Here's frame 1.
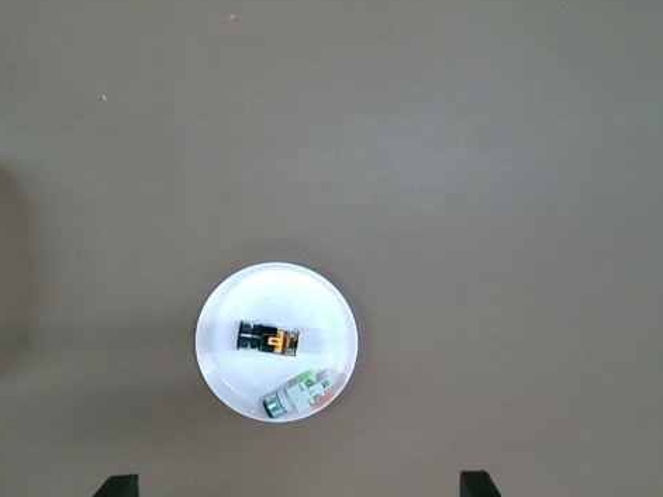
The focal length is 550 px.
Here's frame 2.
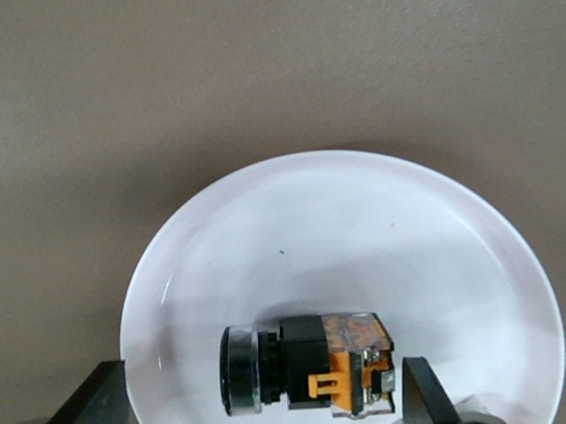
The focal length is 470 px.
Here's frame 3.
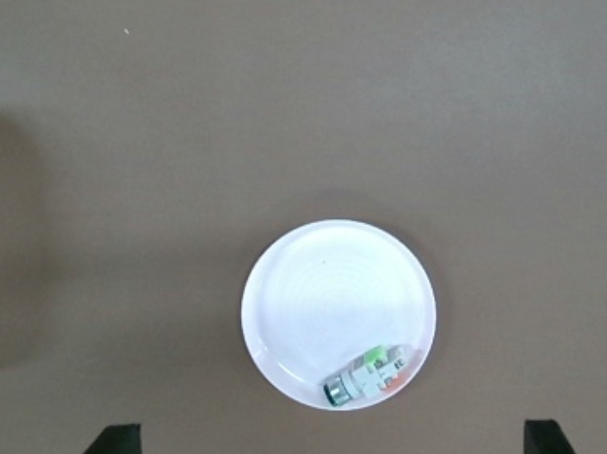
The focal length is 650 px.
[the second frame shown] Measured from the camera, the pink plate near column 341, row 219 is 199 mm away.
